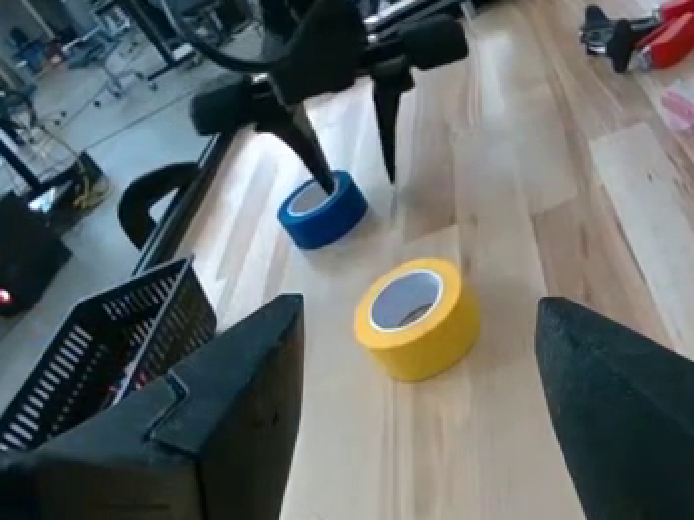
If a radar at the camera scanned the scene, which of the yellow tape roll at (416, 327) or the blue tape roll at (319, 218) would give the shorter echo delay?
the yellow tape roll

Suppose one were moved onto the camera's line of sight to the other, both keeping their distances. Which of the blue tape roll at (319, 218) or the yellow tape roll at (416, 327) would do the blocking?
the yellow tape roll

